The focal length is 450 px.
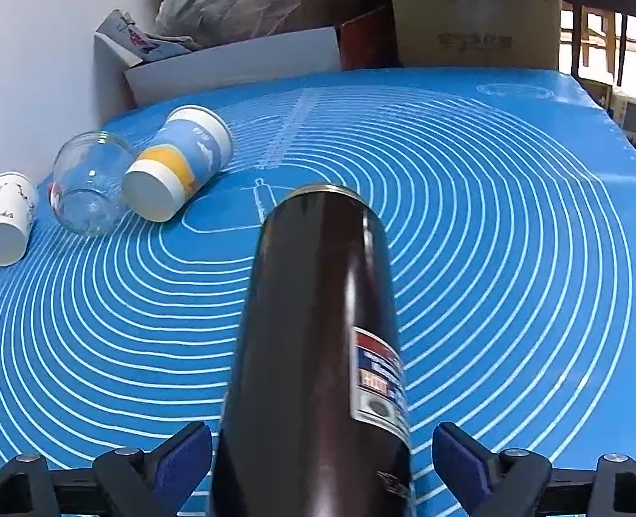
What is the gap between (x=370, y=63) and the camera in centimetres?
64.7

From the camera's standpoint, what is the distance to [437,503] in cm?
14.2

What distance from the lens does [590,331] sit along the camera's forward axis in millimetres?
208

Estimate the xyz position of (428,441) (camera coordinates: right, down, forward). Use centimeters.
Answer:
(4.7, 7.7, 17.7)

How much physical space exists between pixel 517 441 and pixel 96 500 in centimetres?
16.6

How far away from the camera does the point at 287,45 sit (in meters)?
0.604

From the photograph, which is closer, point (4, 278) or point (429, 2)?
point (4, 278)

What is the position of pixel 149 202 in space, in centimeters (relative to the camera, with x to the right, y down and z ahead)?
(-13.3, -4.7, 33.9)

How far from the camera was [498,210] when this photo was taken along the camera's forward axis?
30.3cm

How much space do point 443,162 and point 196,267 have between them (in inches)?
8.51

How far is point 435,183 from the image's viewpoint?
1.119 feet

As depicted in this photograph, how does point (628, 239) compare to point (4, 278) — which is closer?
point (628, 239)

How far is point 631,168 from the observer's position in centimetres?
32.9

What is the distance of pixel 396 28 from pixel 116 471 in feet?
2.247

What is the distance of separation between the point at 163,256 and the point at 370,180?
0.171 m

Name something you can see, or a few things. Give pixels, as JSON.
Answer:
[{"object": "dark thermos cup", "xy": [319, 361]}]

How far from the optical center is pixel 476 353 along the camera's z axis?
0.212 metres

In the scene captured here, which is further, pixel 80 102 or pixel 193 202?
pixel 80 102
